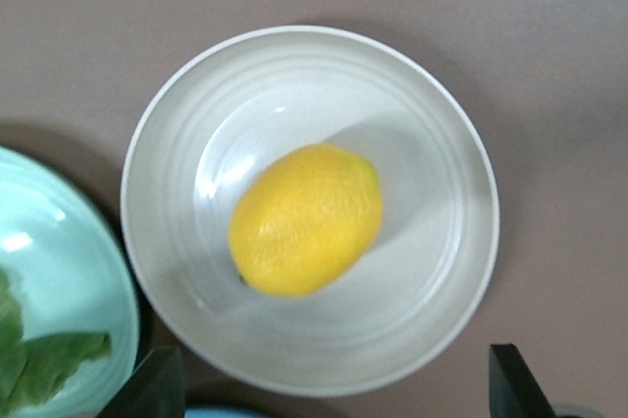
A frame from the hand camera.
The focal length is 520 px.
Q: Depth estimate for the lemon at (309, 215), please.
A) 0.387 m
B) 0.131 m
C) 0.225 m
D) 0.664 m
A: C) 0.225 m
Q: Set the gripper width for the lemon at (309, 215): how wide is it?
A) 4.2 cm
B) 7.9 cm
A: B) 7.9 cm
